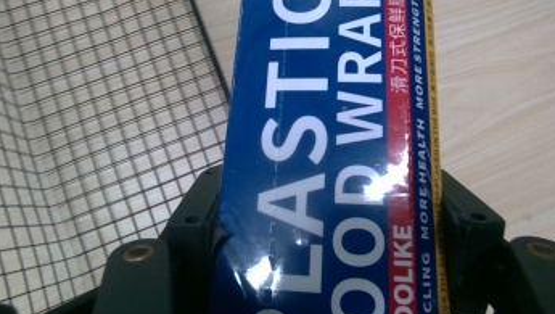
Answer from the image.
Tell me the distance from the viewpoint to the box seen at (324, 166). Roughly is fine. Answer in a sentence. The box seen at (324, 166) lies at roughly 76 millimeters from the camera.
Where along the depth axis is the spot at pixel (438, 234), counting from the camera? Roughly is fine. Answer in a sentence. The camera depth at the spot at pixel (438, 234) is 74 millimeters.
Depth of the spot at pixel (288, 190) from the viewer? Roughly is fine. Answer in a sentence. Looking through the camera, the spot at pixel (288, 190) is about 75 millimeters away.
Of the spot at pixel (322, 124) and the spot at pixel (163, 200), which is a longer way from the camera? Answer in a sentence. Looking at the spot at pixel (322, 124) and the spot at pixel (163, 200), the one further back is the spot at pixel (163, 200).
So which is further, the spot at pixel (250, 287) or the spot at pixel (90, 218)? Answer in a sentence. Out of the spot at pixel (250, 287) and the spot at pixel (90, 218), the one further from the camera is the spot at pixel (90, 218).
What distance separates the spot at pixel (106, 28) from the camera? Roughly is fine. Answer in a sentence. In this image, the depth of the spot at pixel (106, 28) is roughly 274 millimeters.
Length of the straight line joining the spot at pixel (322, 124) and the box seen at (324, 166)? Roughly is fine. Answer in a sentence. The box seen at (324, 166) lies at a distance from the spot at pixel (322, 124) of about 10 millimeters.
